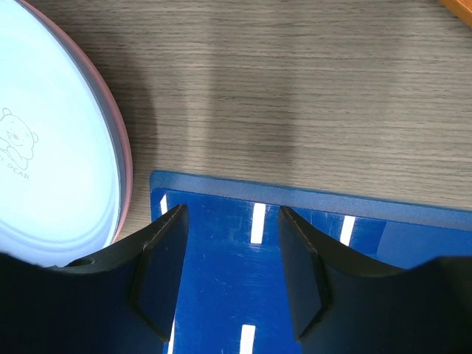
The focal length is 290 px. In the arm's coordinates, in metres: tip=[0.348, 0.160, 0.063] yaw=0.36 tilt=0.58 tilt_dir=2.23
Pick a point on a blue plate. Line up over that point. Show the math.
Blue plate: at (231, 311)
Where the gripper would land: (245, 182)
Error right in the image: about -0.009 m
Error up in the image: about -0.111 m
Image right, in the arm's axes = (cos(yaw), sin(yaw)) = (cos(0.36), sin(0.36)) = (0.936, 0.352)
Image up, in the arm's axes = (-sin(yaw), cos(yaw)) = (-0.352, 0.936)
Move = error right * image right + error up * image up = -0.009 * (0.936, 0.352) + (-0.111) * (-0.352, 0.936) = (0.031, -0.107) m
New position = tip + move = (0.348, 0.160) + (0.031, -0.107) = (0.379, 0.053) m
Length of the move = sqrt(0.031^2 + (-0.107)^2) = 0.111 m
Lined up to begin with (within 0.02 m)? 0.111 >= 0.02, so no
